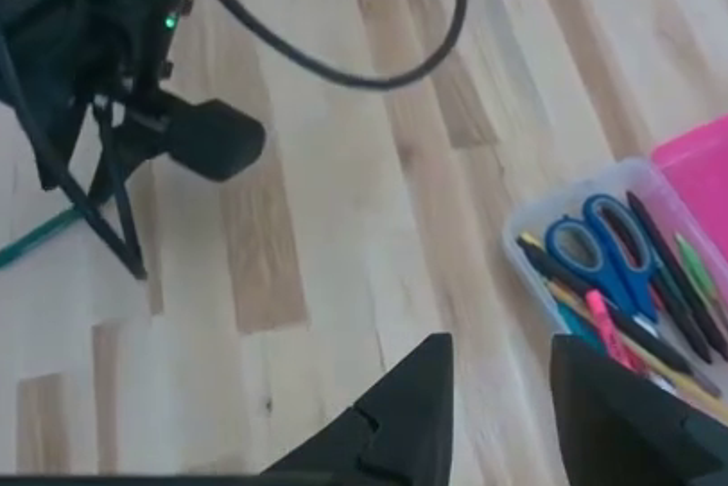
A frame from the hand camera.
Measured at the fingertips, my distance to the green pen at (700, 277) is 35 cm.
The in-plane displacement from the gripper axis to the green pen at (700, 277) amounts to 17 cm to the right and 11 cm down.
